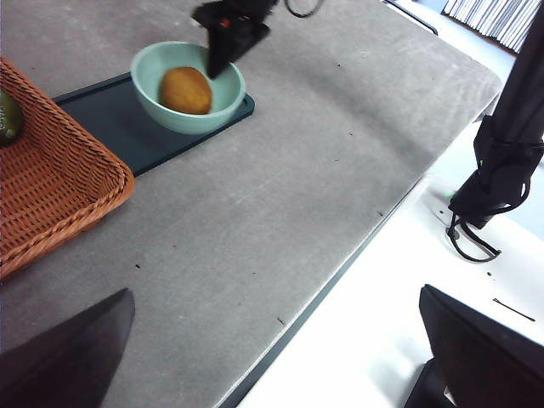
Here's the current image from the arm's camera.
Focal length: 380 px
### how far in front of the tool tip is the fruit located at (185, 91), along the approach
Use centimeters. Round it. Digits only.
40

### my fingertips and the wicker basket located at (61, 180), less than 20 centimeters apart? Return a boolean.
false

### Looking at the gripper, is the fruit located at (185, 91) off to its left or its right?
left

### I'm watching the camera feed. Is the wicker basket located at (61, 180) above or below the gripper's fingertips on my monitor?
above

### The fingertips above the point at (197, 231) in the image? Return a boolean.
false

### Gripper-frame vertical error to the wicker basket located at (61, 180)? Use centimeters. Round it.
5 down

